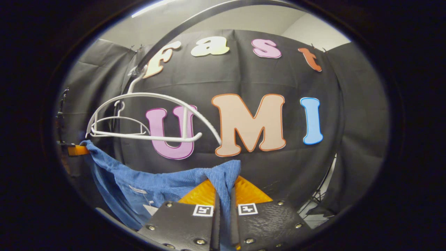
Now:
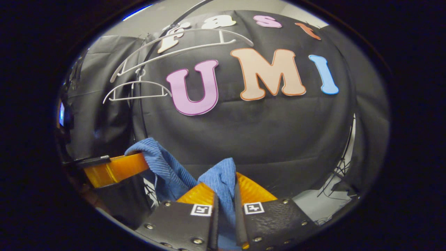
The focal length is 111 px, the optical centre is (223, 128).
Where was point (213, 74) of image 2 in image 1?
[190, 123]
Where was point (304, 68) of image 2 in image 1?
[290, 115]
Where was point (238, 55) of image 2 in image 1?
[219, 104]
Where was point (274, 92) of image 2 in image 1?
[251, 149]
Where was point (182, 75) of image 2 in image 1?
[160, 115]
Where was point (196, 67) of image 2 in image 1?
[175, 111]
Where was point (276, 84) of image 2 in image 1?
[254, 140]
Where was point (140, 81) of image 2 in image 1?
[119, 117]
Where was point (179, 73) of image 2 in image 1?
[158, 112]
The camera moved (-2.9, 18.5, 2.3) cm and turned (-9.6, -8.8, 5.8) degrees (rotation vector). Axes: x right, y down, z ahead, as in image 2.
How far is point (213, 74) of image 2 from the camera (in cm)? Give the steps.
In image 1: (190, 123)
Lens distortion: too large to triangulate
Estimated depth ≈ 47.3 cm
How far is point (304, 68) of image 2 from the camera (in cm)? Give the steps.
In image 1: (290, 115)
Lens distortion: too large to triangulate
Estimated depth ≈ 38.2 cm
